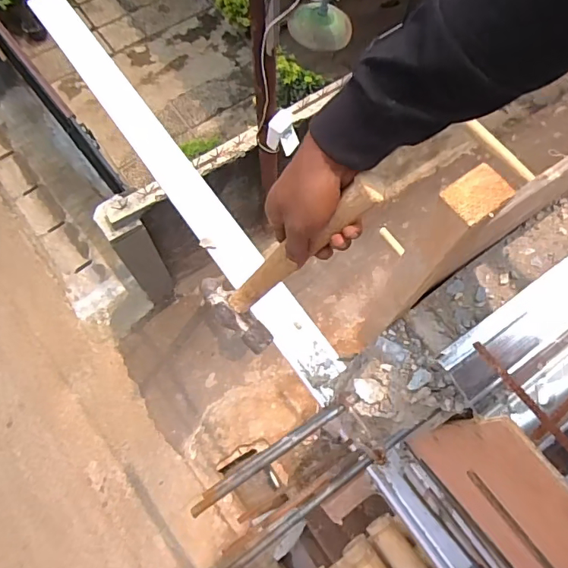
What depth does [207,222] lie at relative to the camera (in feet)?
2.901

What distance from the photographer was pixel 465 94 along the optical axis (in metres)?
0.330

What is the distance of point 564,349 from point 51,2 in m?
1.200

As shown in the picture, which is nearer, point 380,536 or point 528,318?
point 528,318

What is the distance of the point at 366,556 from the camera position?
1.260m

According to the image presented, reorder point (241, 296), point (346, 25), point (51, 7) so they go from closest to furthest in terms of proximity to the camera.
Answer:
point (241, 296) < point (51, 7) < point (346, 25)

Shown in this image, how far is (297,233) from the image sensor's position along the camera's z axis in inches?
16.17

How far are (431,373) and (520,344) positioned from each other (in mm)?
91

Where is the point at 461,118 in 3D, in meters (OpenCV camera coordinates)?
(0.130, -0.121, 0.345)

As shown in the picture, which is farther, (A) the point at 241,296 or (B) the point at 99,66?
(B) the point at 99,66

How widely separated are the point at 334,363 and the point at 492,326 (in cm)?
37.3

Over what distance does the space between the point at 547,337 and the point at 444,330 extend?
0.319ft

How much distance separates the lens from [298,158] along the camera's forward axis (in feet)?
1.292

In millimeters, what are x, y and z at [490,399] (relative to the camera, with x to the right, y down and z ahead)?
(199, 110, 456)

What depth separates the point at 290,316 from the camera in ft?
2.732

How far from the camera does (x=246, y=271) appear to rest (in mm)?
886

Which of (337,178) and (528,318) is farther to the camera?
(528,318)

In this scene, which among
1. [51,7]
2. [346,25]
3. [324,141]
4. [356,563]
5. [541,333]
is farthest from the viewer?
[346,25]

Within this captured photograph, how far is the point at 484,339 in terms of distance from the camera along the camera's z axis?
1.535 feet

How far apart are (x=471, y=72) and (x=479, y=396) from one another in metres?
0.293

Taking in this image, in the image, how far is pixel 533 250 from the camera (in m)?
0.547

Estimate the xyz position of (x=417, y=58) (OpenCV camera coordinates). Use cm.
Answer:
(9.0, -15.3, 31.9)

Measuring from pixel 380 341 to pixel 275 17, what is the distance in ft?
7.371
